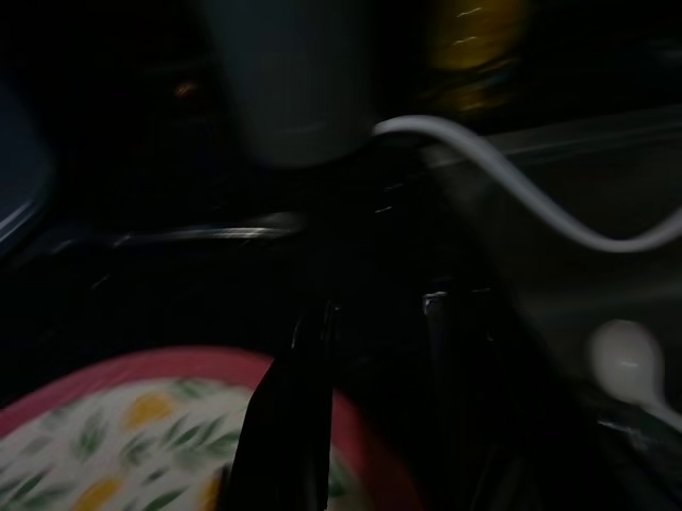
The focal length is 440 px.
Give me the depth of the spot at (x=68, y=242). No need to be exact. 12 inches.
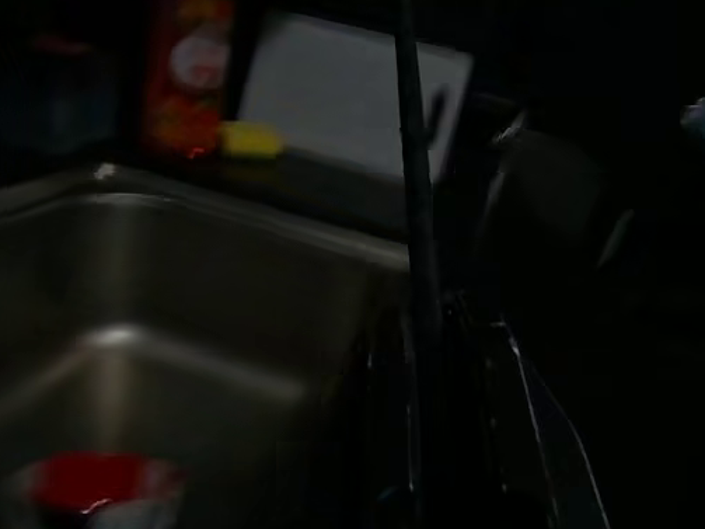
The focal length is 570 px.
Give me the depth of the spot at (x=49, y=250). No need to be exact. 22 inches.
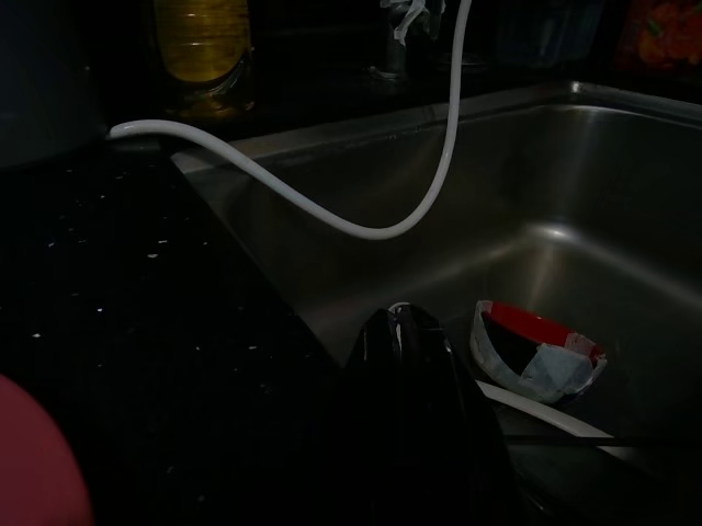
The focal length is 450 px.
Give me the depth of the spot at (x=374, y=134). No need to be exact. 16 inches.
